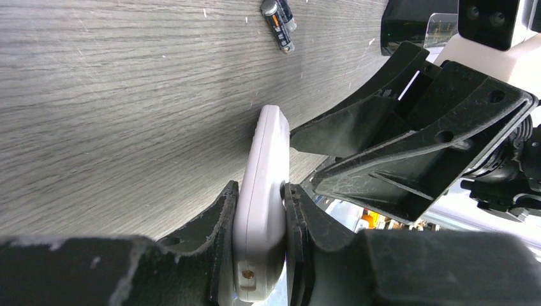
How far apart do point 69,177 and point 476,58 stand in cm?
24.6

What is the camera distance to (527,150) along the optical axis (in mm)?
206

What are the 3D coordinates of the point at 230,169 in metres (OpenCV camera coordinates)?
(-0.029, 0.011, 0.198)

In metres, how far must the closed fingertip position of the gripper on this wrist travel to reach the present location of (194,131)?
0.051

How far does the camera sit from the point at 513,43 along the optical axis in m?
0.168

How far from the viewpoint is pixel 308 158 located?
0.326 m

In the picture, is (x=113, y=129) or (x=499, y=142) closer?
(x=113, y=129)

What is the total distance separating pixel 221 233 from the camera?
8.2 cm

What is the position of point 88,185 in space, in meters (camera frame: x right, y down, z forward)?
(-0.076, 0.013, 0.113)

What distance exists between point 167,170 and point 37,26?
0.081 meters

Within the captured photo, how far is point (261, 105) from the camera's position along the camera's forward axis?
208mm

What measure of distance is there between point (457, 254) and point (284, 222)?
0.278ft

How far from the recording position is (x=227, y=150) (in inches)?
7.38

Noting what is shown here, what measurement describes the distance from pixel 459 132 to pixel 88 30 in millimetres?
184

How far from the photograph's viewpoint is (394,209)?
7.53 inches

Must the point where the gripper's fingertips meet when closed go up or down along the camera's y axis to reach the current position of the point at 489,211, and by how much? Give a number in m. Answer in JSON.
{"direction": "down", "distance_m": 0.041}

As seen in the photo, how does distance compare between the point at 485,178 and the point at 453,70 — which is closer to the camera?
the point at 453,70

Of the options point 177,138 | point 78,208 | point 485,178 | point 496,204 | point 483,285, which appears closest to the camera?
point 483,285

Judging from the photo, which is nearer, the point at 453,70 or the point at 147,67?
the point at 147,67

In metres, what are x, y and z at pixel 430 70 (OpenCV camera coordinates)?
(0.122, -0.063, 0.208)

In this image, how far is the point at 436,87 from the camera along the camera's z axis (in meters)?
0.195

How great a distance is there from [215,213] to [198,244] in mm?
28

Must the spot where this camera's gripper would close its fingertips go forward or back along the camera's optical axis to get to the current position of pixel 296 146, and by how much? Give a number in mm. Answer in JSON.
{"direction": "forward", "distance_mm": 59}

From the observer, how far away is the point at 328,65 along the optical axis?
29.6cm

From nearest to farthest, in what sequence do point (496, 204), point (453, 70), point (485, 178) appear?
1. point (453, 70)
2. point (485, 178)
3. point (496, 204)

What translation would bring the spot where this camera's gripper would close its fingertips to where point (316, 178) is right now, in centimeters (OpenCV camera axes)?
(3.1, -0.3, 1.8)

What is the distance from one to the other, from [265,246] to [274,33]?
150 mm
